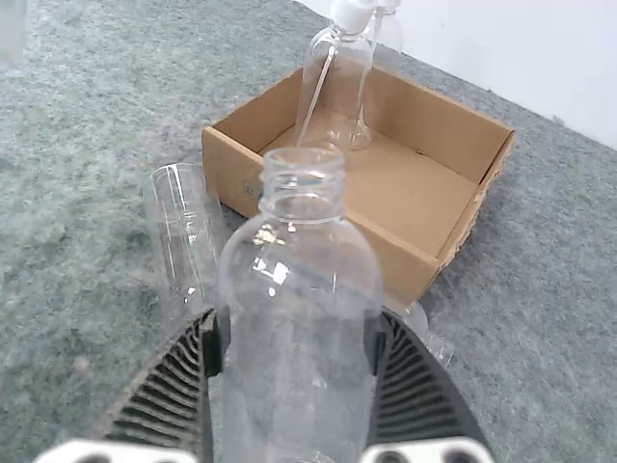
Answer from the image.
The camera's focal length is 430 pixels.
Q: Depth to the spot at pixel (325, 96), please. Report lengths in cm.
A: Maybe 28.8 centimetres.
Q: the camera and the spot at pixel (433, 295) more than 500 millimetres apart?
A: nope
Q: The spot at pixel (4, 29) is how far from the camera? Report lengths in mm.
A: Estimated at 377 millimetres.
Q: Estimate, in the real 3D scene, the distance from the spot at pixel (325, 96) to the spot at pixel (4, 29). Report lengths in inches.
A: 12.1 inches
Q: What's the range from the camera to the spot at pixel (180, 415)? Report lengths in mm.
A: 86 millimetres or so.
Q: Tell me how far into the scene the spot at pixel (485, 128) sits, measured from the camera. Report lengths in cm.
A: Roughly 31.8 centimetres.
